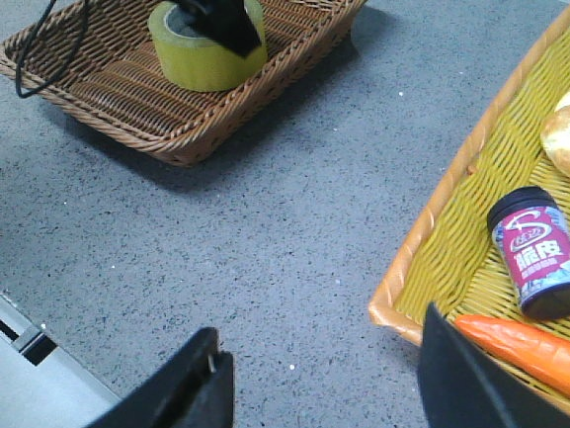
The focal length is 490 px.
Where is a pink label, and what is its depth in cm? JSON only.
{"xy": [536, 244], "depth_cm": 30.9}
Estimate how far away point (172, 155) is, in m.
0.405
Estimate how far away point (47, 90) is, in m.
0.408
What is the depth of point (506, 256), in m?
0.327
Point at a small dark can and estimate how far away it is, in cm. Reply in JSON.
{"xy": [554, 284], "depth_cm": 29.0}
